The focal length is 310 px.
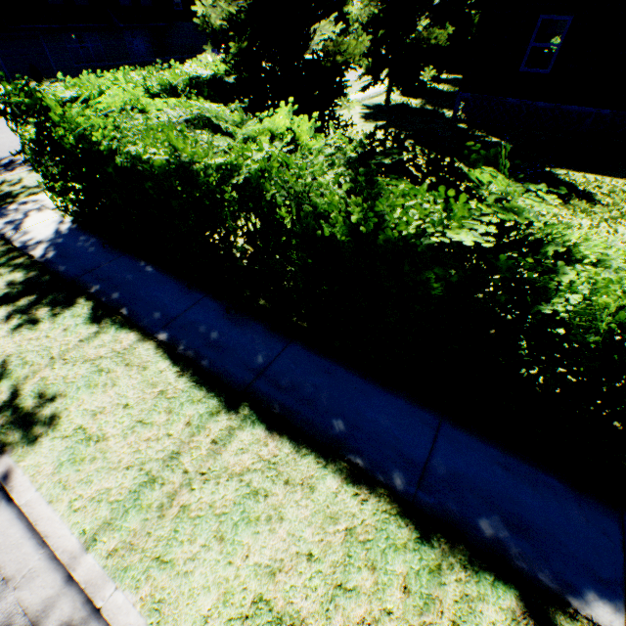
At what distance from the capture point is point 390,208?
298 cm

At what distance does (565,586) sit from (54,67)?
38.6m

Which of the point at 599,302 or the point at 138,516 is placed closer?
the point at 599,302

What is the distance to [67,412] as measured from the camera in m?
3.73

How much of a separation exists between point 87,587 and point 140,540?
45 centimetres

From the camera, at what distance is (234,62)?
332 inches

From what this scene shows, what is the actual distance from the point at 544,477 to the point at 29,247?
9.09m

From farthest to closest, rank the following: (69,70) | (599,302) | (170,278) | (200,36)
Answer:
1. (200,36)
2. (69,70)
3. (170,278)
4. (599,302)

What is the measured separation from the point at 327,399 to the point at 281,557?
1635 millimetres

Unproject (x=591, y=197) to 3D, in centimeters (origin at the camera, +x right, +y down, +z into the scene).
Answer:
(758, -316, 852)

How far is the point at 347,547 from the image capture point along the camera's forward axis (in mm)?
2838

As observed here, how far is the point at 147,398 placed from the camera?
12.7ft

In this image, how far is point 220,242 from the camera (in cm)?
472

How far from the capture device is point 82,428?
3.59 m

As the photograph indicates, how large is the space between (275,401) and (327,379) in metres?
0.73

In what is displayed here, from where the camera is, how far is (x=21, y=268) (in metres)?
5.72

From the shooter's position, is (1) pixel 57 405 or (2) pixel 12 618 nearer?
(2) pixel 12 618

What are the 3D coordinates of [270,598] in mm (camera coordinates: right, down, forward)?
(-352, 2356, 2586)

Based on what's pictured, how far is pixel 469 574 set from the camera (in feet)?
8.91

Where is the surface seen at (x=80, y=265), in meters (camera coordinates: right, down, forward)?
(-4.33, -0.88, 5.83)

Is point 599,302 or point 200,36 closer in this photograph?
point 599,302

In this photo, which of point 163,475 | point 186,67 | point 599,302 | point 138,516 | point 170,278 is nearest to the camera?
point 599,302

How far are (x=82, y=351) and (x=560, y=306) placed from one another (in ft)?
18.4
